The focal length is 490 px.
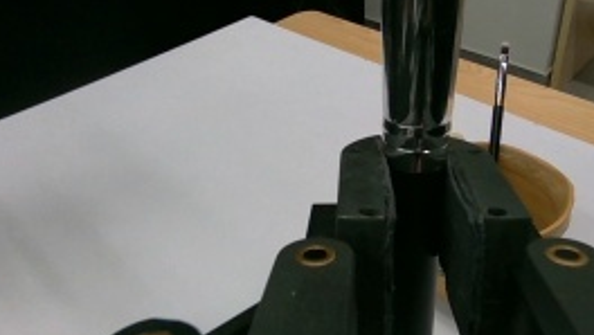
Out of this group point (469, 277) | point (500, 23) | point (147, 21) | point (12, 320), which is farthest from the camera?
point (500, 23)

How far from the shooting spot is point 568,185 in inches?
9.26

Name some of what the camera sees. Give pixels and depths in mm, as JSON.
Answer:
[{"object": "cup", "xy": [538, 187], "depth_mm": 258}]

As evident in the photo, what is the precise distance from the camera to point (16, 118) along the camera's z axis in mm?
514

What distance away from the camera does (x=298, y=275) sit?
6.3 cm

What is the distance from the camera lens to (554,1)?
1.293 m

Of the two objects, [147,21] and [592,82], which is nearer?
[147,21]

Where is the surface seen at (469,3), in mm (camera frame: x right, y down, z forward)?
(551, -527, 1487)

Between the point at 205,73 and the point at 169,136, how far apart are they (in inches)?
4.50

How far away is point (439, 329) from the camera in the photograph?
0.271 metres

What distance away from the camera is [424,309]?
0.094 metres

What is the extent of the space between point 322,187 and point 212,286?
10.9 cm

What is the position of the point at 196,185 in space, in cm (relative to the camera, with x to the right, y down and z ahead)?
(-7.6, 1.4, 39.9)

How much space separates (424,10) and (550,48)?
153.9cm

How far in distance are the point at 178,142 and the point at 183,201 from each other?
3.16 inches

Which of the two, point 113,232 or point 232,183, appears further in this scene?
point 232,183

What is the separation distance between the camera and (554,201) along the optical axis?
0.812 ft

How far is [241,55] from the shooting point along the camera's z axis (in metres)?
0.569
